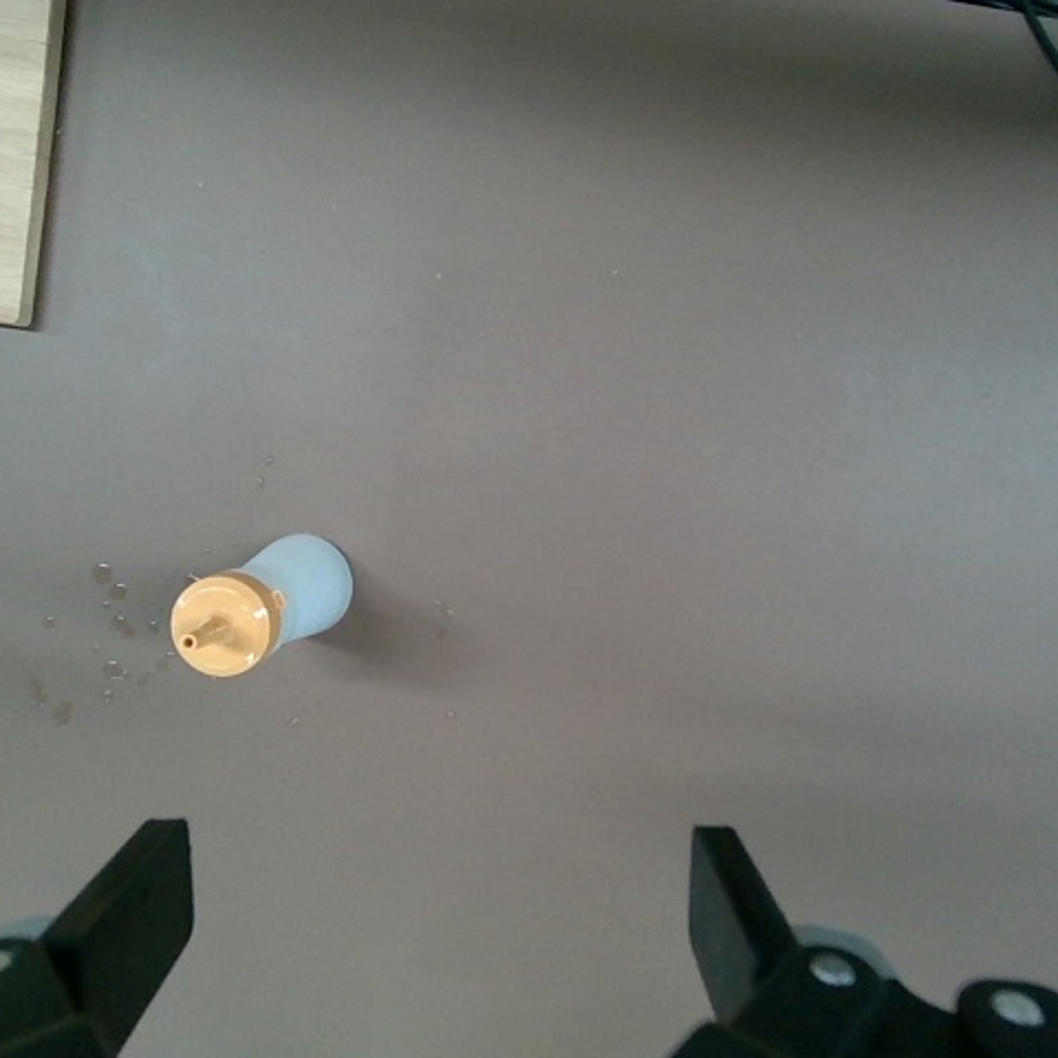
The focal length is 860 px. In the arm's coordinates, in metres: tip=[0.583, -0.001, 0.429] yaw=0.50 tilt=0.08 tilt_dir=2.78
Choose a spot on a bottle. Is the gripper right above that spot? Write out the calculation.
Bottle: at (289, 594)
Going straight down, the gripper lands at: (514, 583)
Offset right in the picture ≈ -0.123 m
Offset up in the picture ≈ 0.009 m
Picture right, in the arm's axes = (cos(yaw), sin(yaw)) = (cos(0.50), sin(0.50)) = (0.878, 0.479)
Picture up, in the arm's axes = (-sin(yaw), cos(yaw)) = (-0.479, 0.878)
Move = offset right × picture right + offset up × picture up = -0.123 × (0.878, 0.479) + 0.009 × (-0.479, 0.878) = (-0.112, -0.051) m
Target = tip + move = (0.583, -0.001) + (-0.112, -0.051) = (0.471, -0.052) m
Distance to move = √((-0.112)² + (-0.051)²) = 0.123 m
Lined up (within 0.02 m)? 0.123 ≥ 0.02, so no
